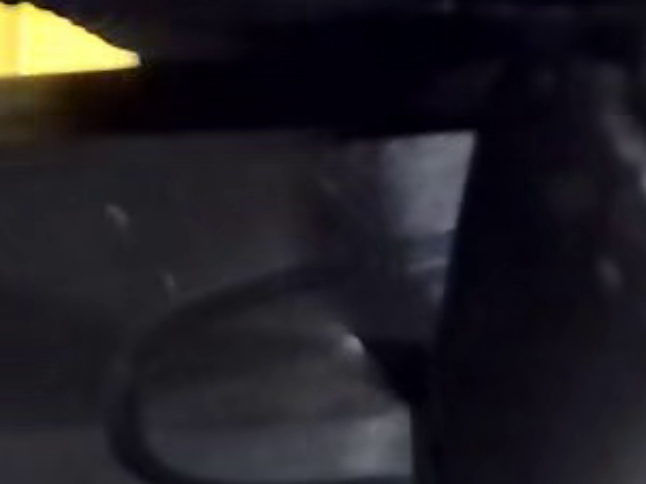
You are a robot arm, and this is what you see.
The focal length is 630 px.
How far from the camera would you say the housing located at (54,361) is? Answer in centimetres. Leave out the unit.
9.6
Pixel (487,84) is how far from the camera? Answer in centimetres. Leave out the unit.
7.0
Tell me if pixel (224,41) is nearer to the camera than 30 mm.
no
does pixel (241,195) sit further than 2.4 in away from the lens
yes
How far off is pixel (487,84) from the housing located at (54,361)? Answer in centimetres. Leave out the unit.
7.2
